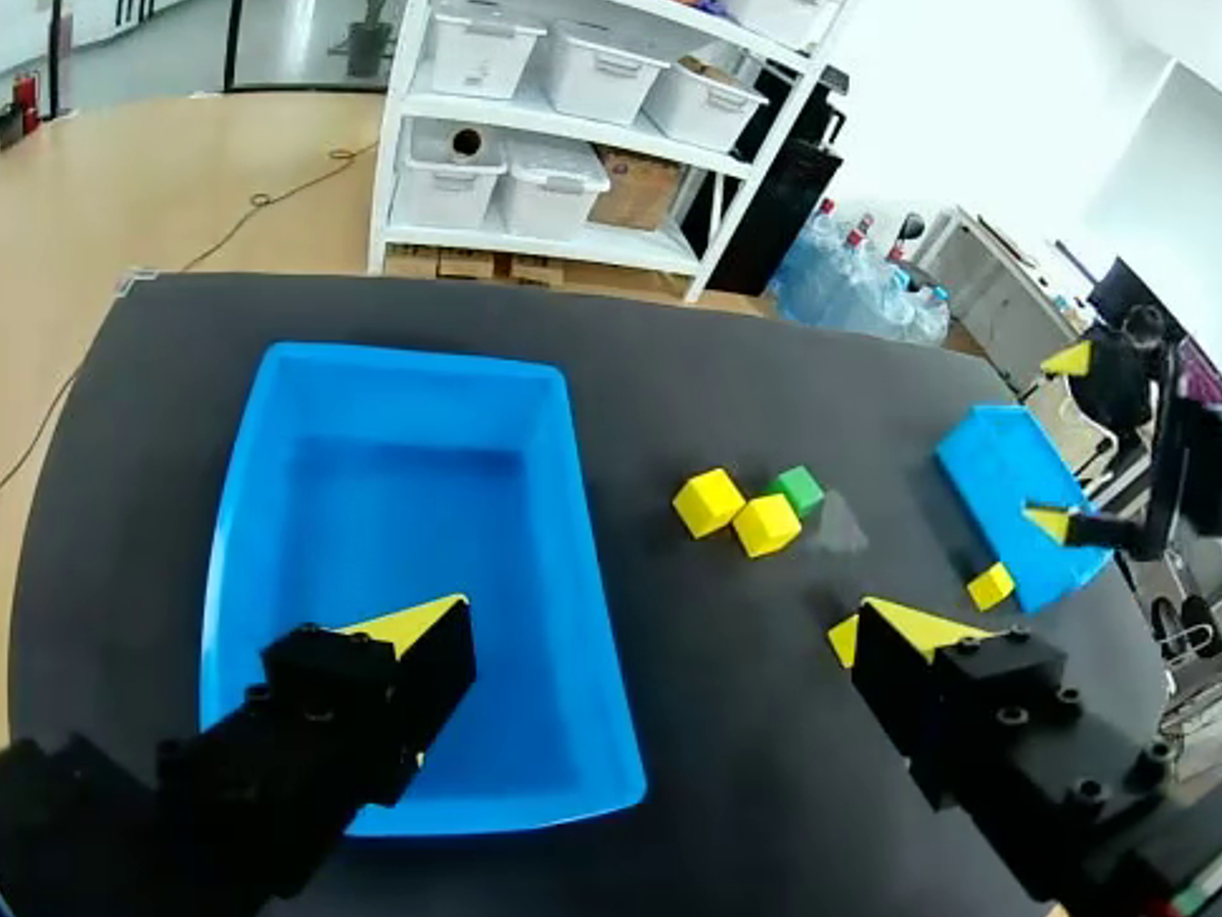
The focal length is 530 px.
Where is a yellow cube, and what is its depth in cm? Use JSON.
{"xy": [706, 502], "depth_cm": 33.3}
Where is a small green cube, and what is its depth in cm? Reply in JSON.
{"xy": [797, 482], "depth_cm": 37.8}
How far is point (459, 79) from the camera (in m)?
1.10
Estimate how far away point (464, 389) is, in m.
0.28
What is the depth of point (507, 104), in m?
1.17
